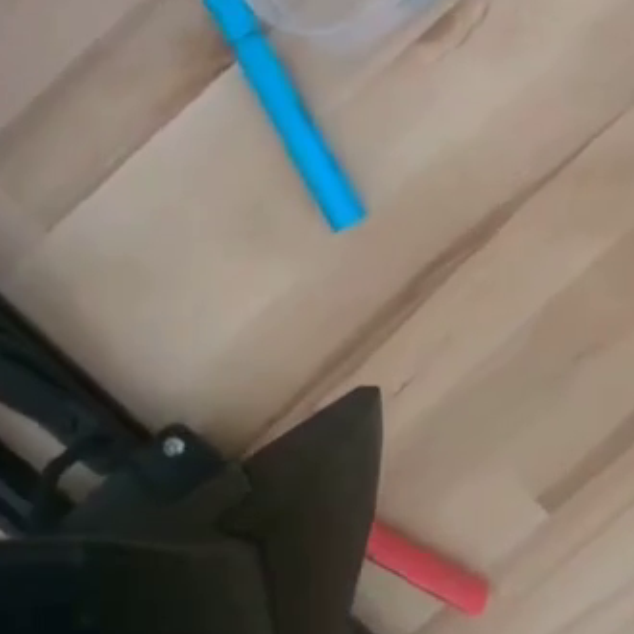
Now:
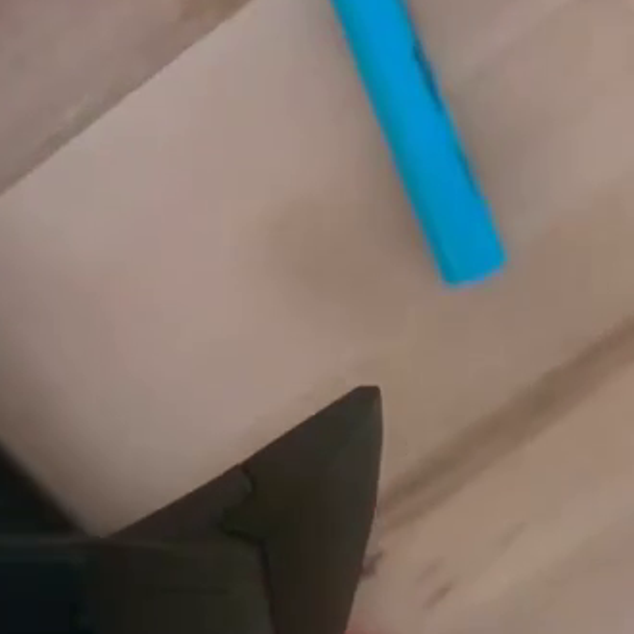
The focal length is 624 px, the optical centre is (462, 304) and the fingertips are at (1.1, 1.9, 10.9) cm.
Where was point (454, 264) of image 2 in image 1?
[336, 219]
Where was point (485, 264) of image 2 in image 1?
[352, 216]
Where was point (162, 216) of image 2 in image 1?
[165, 213]
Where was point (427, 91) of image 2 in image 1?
[306, 124]
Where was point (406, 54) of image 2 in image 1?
[293, 107]
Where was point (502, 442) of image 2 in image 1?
[389, 325]
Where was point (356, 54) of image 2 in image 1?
[266, 110]
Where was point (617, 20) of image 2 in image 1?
[416, 74]
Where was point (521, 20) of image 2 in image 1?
[359, 80]
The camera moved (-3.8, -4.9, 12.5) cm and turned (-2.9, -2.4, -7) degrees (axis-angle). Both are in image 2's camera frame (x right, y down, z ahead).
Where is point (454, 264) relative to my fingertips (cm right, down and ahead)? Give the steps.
Same point in image 1: (336, 219)
Lens distortion: small
With the camera's turn undone = (336, 219) rotated by (2.9, 2.4, 7) degrees = (375, 174)
Parallax in y = 174 - 264 = -90 px
Pixels from centre = 174 - 304 = -130 px
Depth = (focal length * move down - pixels from centre * move ahead) / parallax = (624 * (-4.9) - (-130) * 12.5) / (-90) = (-3057.6 - (-1625)) / (-90) = -1432.6 / (-90) = 15.9 cm
Right of the camera = (x - centre x) * depth / focal length = (454 - 462) * 15.9 / 624 = -0.2 cm
Down from the camera = (y - centre y) * depth / focal length = (264 - 304) * 15.9 / 624 = -1.0 cm
From the fingertips = (right, down, depth) - fingertips = (-0.2, -1.0, 15.9) - (1.1, 1.9, 10.9) = (-1.3, -2.9, 5.0) cm
Would closing now pinch that exact spot? no
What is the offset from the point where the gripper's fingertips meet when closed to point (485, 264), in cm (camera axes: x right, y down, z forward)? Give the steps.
Same point in image 1: (352, 216)
Lens distortion: small
With the camera's turn undone = (352, 216) rotated by (2.9, 2.4, 7) degrees = (391, 173)
Parallax in x = 391 - 485 = -94 px
Pixels from centre = 391 - 462 = -71 px
Depth = (focal length * move right - pixels from centre * move ahead) / parallax = (624 * (-3.8) - (-71) * 12.5) / (-94) = (-2371.2 - (-887.5)) / (-94) = -1483.7 / (-94) = 15.8 cm
Right of the camera = (x - centre x) * depth / focal length = (485 - 462) * 15.8 / 624 = 0.6 cm
Down from the camera = (y - centre y) * depth / focal length = (264 - 304) * 15.8 / 624 = -1.0 cm
From the fingertips = (right, down, depth) - fingertips = (0.6, -1.0, 15.8) - (1.1, 1.9, 10.9) = (-0.5, -2.9, 4.9) cm
Would closing now pinch that exact spot? no
